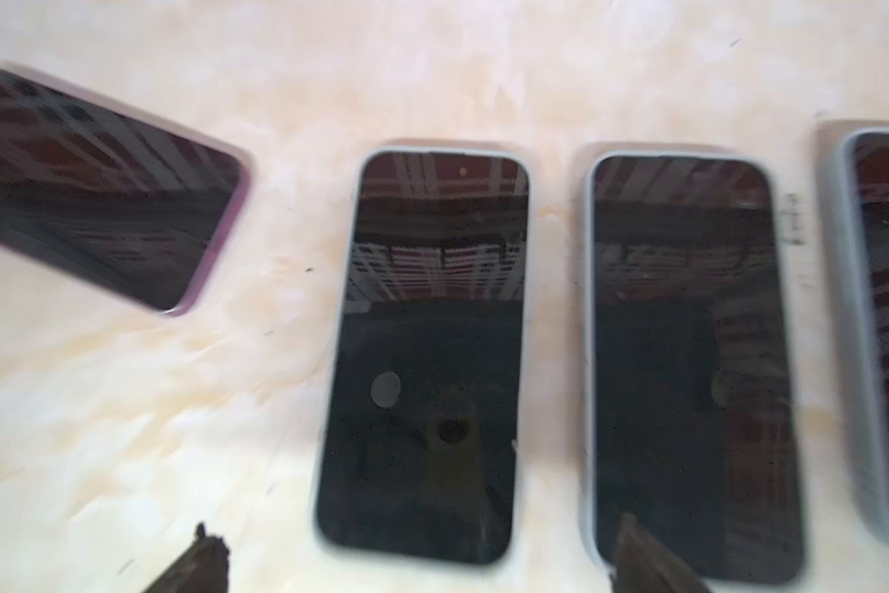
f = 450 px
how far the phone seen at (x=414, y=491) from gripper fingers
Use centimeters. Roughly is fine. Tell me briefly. It's 7 cm.
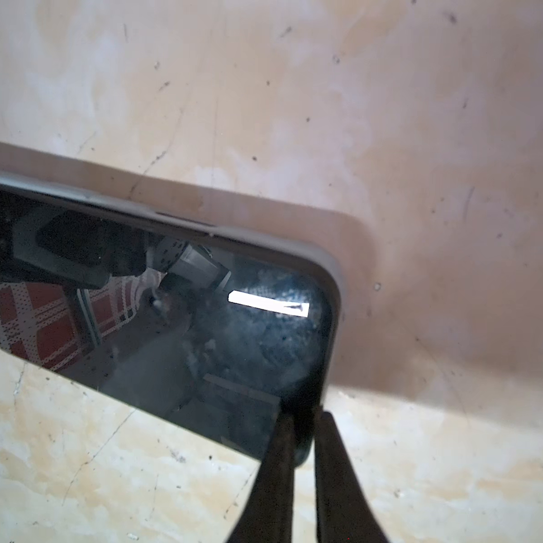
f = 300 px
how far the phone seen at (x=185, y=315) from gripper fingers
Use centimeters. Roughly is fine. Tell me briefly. It's 5 cm.
